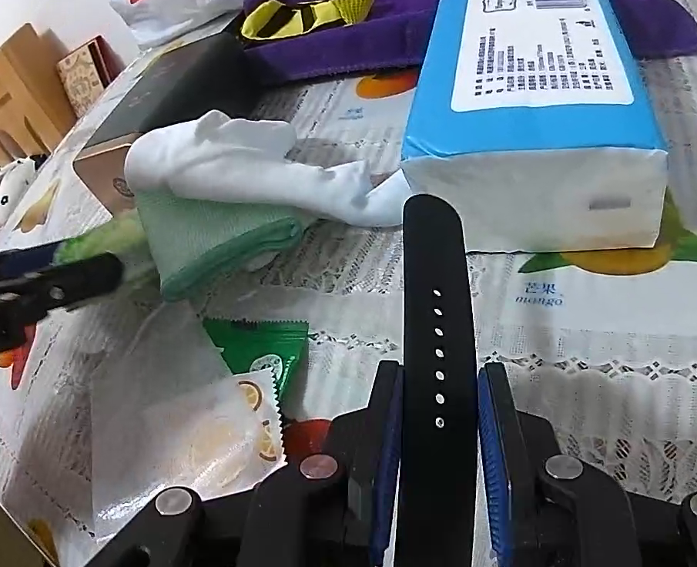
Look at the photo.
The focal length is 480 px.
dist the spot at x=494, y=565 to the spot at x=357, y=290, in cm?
Close to 11.8 centimeters.
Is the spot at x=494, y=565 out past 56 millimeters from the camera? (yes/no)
Yes
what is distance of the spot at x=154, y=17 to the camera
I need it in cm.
About 51.2 centimeters from the camera.
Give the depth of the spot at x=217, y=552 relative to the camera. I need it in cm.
That's 7.2 centimeters.
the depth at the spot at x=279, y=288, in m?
That's 0.213 meters.
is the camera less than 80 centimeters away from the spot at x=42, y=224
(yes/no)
Yes
